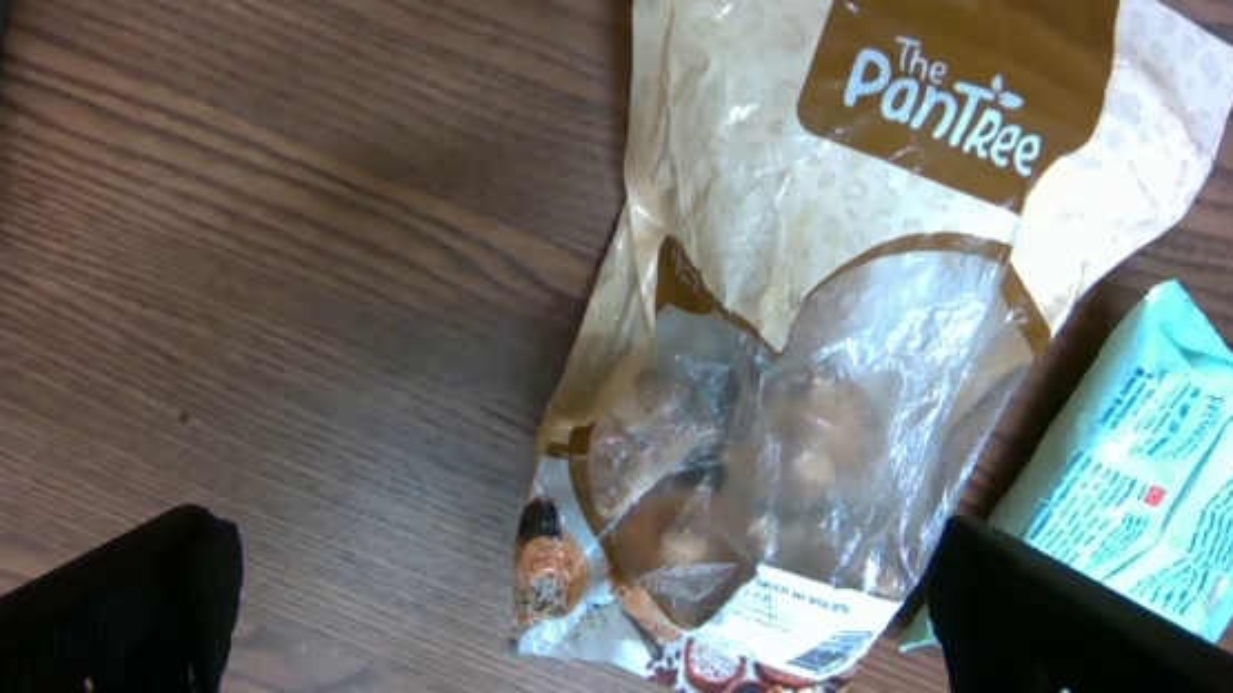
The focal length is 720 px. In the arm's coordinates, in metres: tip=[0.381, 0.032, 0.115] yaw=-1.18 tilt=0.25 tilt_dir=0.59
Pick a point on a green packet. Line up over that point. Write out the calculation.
Green packet: at (1143, 496)
Spot straight below the gripper: (587, 332)
Offset right in the picture ≈ 0.148 m
Offset up in the picture ≈ -0.037 m
Picture right, in the arm's axes = (cos(yaw), sin(yaw)) = (cos(-1.18), sin(-1.18)) = (0.381, -0.925)
Picture up, in the arm's axes = (-sin(yaw), cos(yaw)) = (0.925, 0.381)
Move = offset right × picture right + offset up × picture up = 0.148 × (0.381, -0.925) + (-0.037) × (0.925, 0.381) = (0.022, -0.151) m
New position = tip + move = (0.381, 0.032) + (0.022, -0.151) = (0.403, -0.119) m
Length of the move = √(0.022² + (-0.151)²) = 0.153 m
Lined up to begin with (within 0.02 m)? 0.153 ≥ 0.02, so no
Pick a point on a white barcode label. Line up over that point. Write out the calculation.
White barcode label: at (803, 625)
Spot straight below the gripper: (587, 332)
Offset right in the picture ≈ 0.058 m
Offset up in the picture ≈ -0.069 m
Picture right, in the arm's axes = (cos(yaw), sin(yaw)) = (cos(-1.18), sin(-1.18)) = (0.381, -0.925)
Picture up, in the arm's axes = (-sin(yaw), cos(yaw)) = (0.925, 0.381)
Move = offset right × picture right + offset up × picture up = 0.058 × (0.381, -0.925) + (-0.069) × (0.925, 0.381) = (-0.042, -0.080) m
New position = tip + move = (0.381, 0.032) + (-0.042, -0.080) = (0.339, -0.048) m
Length of the move = √((-0.042)² + (-0.080)²) = 0.090 m
Lined up to begin with (within 0.02 m)? 0.090 ≥ 0.02, so no
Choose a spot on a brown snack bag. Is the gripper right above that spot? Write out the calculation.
Brown snack bag: at (931, 107)
Spot straight below the gripper: (587, 332)
Offset right in the picture ≈ 0.076 m
Offset up in the picture ≈ 0.062 m
Picture right, in the arm's axes = (cos(yaw), sin(yaw)) = (cos(-1.18), sin(-1.18)) = (0.381, -0.925)
Picture up, in the arm's axes = (-sin(yaw), cos(yaw)) = (0.925, 0.381)
Move = offset right × picture right + offset up × picture up = 0.076 × (0.381, -0.925) + 0.062 × (0.925, 0.381) = (0.086, -0.047) m
New position = tip + move = (0.381, 0.032) + (0.086, -0.047) = (0.467, -0.015) m
Length of the move = √(0.086² + (-0.047)²) = 0.098 m
Lined up (within 0.02 m)? 0.098 ≥ 0.02, so no
